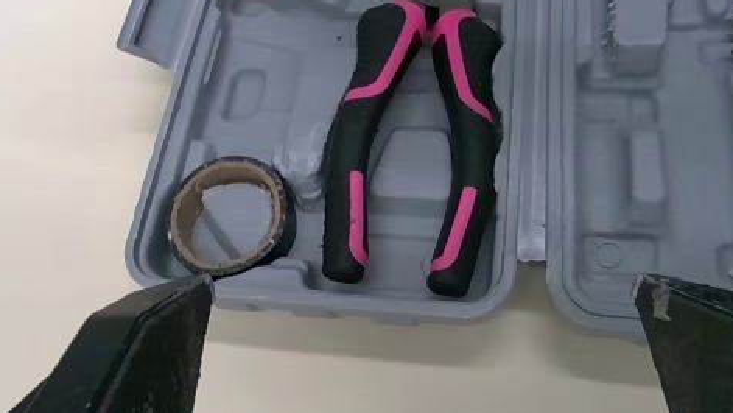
width of the tape roll (centimetres): 4.0
estimated depth of the tape roll (centimetres): 20.4
